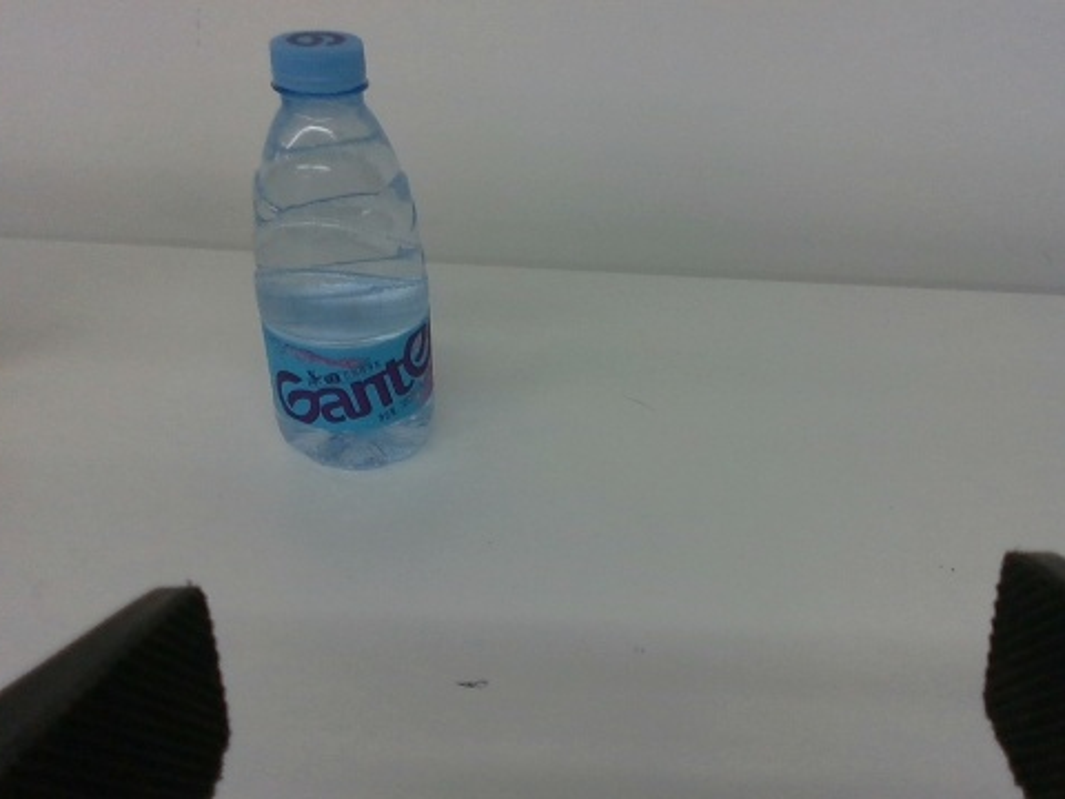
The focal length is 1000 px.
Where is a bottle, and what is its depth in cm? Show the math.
Pixel: (340, 269)
Edge pixels: (255, 256), (419, 242)
Size in the image = √((419 - 255)² + (256 - 242)²) = 165 px
True size ≈ 6.1 cm
Depth = focal length · true size / size in the image = 1000 · 6.1 / 165 = 37.0 cm
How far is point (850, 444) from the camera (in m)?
0.450
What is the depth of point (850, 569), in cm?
37.8
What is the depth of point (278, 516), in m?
0.386
